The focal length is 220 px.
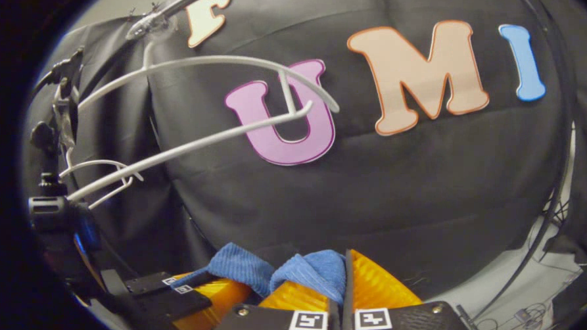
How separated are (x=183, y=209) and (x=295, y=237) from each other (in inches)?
17.45

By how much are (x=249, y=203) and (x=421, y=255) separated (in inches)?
25.82

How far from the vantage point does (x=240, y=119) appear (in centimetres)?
59.4

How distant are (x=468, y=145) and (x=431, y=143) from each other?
120 millimetres

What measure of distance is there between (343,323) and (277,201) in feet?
1.963

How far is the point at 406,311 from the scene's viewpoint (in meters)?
0.055

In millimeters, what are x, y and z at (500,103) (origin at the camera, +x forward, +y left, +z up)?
(347, -559, 205)

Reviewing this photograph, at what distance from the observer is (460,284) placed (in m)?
0.686

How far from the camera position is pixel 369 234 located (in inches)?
24.32

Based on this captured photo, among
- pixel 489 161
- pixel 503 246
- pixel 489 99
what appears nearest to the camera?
pixel 489 99

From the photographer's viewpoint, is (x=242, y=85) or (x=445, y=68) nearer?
(x=445, y=68)

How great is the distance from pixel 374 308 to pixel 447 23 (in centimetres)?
64.6

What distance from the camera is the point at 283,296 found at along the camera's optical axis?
0.283 ft

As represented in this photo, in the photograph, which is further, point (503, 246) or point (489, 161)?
point (503, 246)

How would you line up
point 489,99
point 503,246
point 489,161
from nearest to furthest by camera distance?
point 489,99 → point 489,161 → point 503,246

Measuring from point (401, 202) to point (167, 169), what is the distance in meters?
0.801

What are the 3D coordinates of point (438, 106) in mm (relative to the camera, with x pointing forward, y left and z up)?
(418, -353, 173)

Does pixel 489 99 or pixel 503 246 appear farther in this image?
pixel 503 246

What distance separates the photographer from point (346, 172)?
0.564m

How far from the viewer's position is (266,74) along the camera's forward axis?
53.2 cm

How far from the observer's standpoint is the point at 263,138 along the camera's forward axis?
599 mm

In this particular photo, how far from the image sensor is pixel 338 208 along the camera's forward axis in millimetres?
610

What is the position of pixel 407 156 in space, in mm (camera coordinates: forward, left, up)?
(497, -300, 28)
